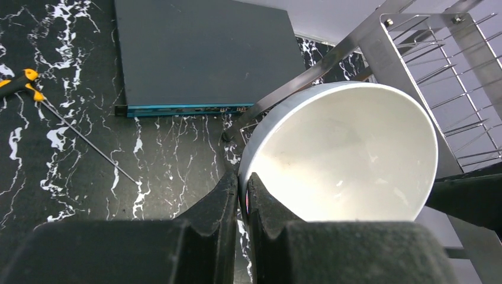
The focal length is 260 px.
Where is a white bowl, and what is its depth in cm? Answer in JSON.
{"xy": [340, 153], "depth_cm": 18.4}
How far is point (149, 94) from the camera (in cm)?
46.6
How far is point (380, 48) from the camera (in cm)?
25.3
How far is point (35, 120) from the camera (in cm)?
41.1
